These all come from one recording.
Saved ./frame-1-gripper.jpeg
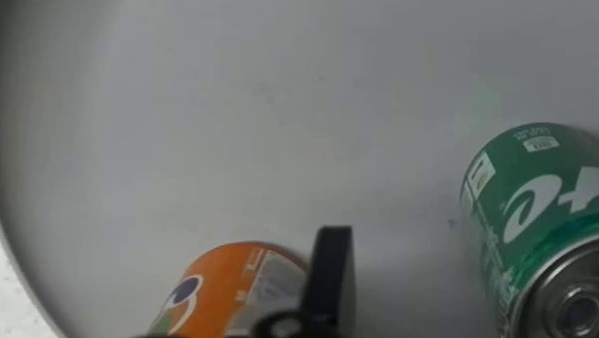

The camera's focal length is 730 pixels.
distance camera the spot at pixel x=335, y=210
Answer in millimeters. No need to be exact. about 276 millimetres
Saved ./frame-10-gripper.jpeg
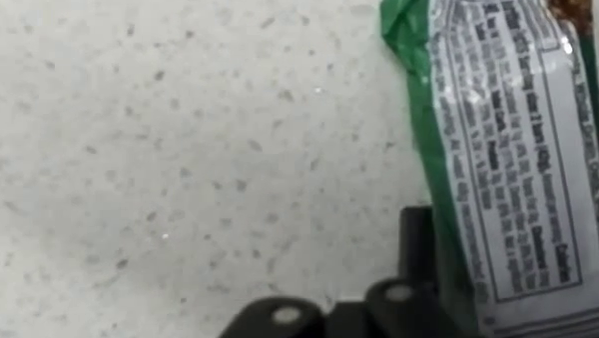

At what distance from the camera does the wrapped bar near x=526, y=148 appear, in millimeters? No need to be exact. about 148 millimetres
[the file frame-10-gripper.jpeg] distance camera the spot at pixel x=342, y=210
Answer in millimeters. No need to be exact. about 174 millimetres
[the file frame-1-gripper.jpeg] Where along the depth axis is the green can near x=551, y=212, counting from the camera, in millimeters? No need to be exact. about 185 millimetres
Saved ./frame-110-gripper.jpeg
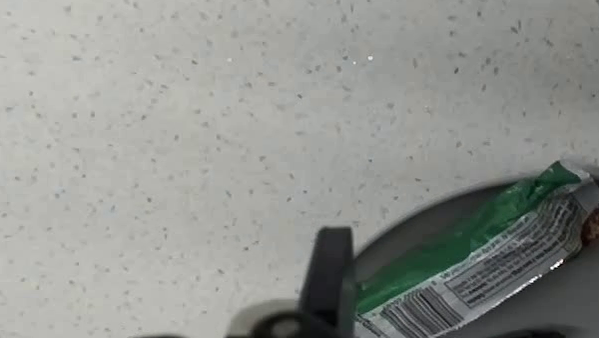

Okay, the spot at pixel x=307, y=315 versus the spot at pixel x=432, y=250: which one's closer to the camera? the spot at pixel x=307, y=315
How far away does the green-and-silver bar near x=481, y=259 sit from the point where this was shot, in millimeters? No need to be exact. about 310 millimetres
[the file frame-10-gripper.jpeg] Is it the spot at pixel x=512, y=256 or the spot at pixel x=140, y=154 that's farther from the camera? the spot at pixel x=140, y=154
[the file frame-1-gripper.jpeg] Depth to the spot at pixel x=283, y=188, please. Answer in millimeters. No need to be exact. about 276 millimetres
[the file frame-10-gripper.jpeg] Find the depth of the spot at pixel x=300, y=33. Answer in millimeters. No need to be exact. about 167 millimetres
